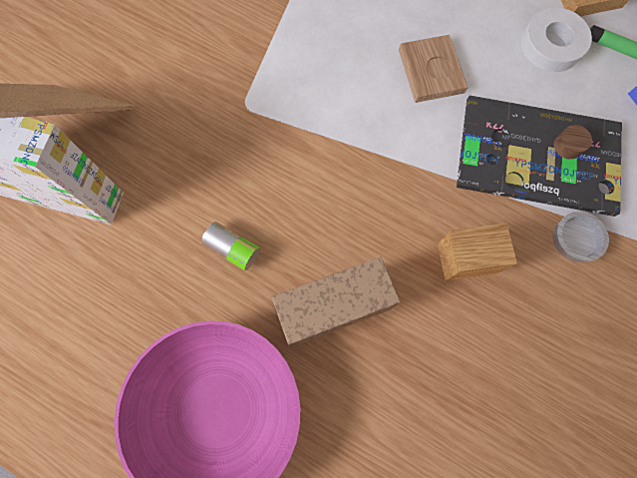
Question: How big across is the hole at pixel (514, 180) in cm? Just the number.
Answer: 1.9

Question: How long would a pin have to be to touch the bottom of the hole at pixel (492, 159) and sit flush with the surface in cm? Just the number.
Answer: 0.5

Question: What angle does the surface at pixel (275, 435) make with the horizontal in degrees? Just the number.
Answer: 47

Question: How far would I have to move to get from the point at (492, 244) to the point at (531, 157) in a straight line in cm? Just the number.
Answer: 12.8

